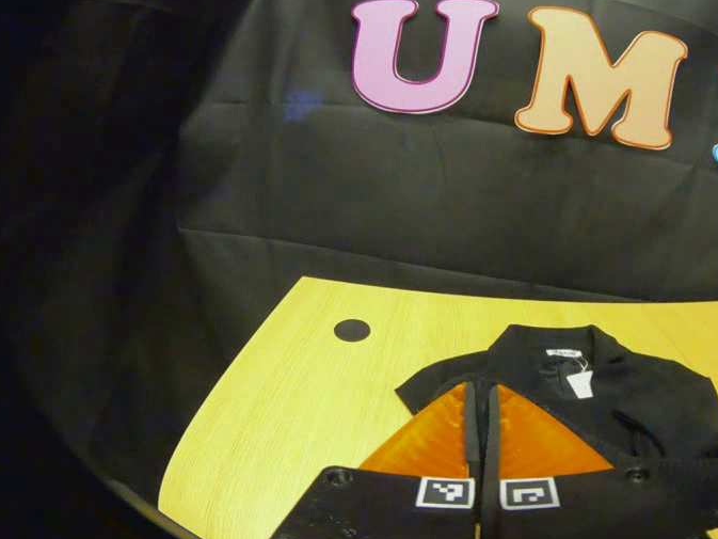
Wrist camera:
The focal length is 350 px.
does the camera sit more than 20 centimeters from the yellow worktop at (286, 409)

yes

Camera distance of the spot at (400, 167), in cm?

~62.7 centimeters

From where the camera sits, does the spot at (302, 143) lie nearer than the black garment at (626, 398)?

no

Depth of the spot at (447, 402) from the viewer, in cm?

~11.9 centimeters

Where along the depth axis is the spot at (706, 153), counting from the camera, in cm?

~35.6 centimeters

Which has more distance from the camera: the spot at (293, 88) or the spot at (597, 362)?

the spot at (293, 88)

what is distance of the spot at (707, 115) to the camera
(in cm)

~31.8 centimeters

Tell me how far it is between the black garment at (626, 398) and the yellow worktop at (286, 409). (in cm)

~39.0 centimeters

